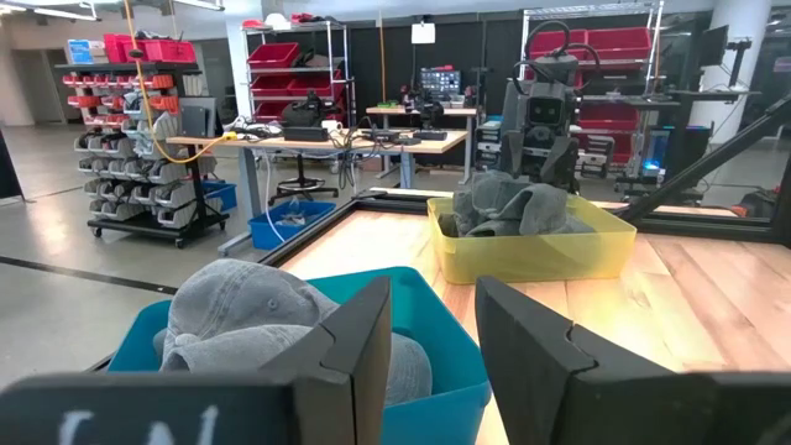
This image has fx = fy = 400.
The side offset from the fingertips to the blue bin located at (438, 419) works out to 0.014 m to the right.
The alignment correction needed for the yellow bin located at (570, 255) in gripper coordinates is 0.193 m to the right and 0.139 m down.
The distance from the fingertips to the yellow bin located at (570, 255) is 0.415 m.
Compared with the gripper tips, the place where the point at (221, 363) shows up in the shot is lower.
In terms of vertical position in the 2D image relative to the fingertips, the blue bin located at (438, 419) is further down.
